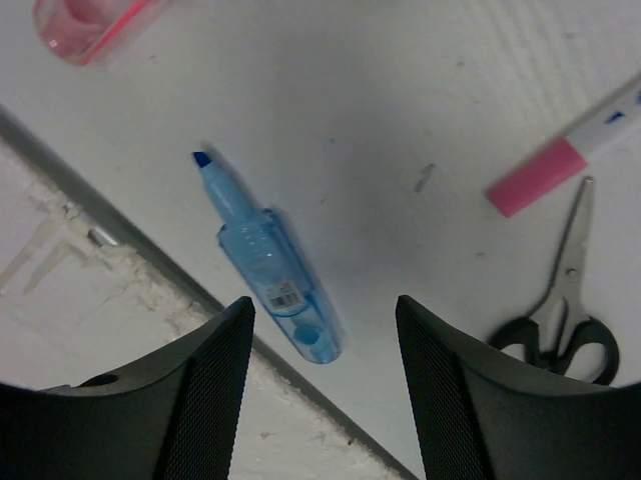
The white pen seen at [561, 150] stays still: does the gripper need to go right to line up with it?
yes
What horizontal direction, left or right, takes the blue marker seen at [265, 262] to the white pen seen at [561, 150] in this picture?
right
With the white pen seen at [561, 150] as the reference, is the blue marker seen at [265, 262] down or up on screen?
down
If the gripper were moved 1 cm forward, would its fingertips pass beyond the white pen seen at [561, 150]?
no
